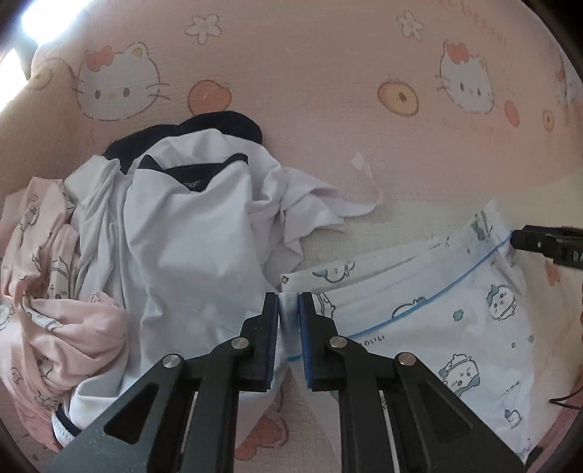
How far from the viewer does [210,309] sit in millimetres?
160

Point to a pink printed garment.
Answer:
(55, 298)

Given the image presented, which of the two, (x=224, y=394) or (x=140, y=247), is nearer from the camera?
(x=224, y=394)

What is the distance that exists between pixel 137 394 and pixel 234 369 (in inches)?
1.64

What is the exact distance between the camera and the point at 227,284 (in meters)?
0.158

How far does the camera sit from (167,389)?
0.198ft

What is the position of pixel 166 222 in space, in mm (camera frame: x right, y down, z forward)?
(-98, -16, 159)

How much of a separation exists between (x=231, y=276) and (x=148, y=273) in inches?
2.65

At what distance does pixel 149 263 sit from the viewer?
0.148m

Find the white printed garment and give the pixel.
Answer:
(437, 313)

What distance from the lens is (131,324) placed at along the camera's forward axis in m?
0.147

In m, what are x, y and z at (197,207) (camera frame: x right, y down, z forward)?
(-0.073, -0.028, 0.168)

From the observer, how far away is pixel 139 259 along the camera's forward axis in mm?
147

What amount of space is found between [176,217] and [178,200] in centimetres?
1.4

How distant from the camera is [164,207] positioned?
16.1cm

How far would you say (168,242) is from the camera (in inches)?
6.17

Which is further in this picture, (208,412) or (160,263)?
(160,263)

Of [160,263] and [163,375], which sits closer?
[163,375]

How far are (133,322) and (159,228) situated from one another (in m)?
0.085

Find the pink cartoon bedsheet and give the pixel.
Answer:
(310, 109)
